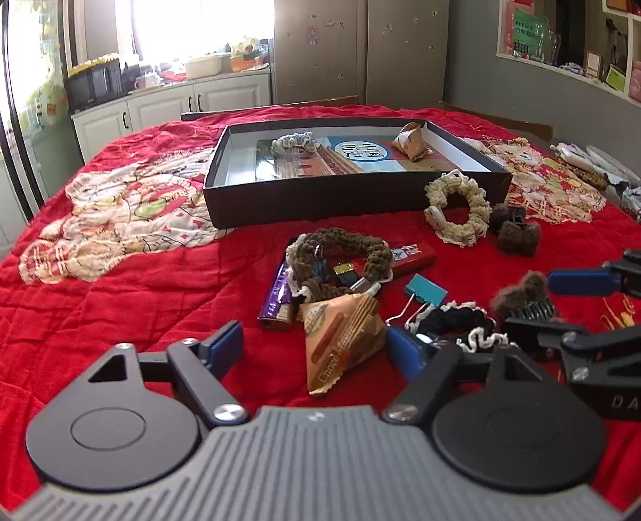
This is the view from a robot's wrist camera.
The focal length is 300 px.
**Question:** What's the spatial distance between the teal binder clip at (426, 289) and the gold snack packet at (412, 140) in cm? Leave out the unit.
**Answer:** 25.6

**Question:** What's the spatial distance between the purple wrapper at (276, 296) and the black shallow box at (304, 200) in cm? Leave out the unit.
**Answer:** 10.3

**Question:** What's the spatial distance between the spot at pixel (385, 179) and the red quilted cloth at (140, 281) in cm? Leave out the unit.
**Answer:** 22.5

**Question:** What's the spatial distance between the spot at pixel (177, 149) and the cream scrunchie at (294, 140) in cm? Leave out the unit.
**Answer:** 23.6

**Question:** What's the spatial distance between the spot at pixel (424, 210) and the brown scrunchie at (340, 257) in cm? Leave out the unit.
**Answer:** 12.2

